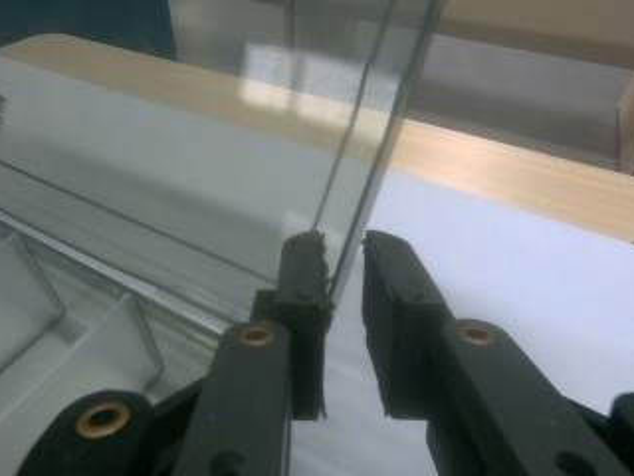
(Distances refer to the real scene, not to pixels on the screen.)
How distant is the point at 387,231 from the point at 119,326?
0.125 metres

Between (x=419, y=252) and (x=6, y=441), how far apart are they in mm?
156

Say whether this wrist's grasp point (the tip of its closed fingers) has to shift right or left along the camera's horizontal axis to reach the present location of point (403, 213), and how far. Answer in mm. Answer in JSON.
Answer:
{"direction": "right", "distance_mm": 36}

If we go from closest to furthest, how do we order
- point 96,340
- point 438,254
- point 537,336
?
point 96,340
point 537,336
point 438,254

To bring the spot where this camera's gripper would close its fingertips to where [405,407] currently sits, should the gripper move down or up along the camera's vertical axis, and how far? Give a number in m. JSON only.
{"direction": "down", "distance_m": 0.024}

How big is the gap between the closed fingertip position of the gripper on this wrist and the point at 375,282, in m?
0.026

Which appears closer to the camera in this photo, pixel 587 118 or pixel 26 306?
pixel 26 306

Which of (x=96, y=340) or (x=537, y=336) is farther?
(x=537, y=336)

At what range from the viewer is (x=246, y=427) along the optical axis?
4.9 cm

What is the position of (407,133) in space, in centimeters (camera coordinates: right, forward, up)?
(6.3, 30.5, 7.3)

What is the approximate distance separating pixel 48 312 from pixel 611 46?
1.524m

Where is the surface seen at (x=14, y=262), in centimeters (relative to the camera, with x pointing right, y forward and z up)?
(-9.5, 13.3, -0.8)

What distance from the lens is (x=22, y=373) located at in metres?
0.143

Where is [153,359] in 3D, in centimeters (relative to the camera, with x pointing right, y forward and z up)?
(-5.3, 13.7, -3.9)

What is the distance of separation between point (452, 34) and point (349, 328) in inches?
57.75

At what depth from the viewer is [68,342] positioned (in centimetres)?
15.3

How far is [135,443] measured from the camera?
4.9 cm

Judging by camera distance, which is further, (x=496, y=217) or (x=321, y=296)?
(x=496, y=217)

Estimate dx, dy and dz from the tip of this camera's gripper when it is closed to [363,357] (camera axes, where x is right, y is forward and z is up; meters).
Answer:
(0.011, 0.042, -0.036)

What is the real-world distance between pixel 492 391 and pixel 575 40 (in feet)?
4.969

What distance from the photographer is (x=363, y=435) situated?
0.135m

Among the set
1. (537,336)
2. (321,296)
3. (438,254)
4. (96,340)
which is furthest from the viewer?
(438,254)

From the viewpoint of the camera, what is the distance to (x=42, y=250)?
0.436 ft

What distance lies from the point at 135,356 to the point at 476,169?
228mm

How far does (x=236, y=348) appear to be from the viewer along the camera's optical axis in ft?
0.209

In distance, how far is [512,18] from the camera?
128.5cm

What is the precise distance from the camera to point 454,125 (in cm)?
162.2
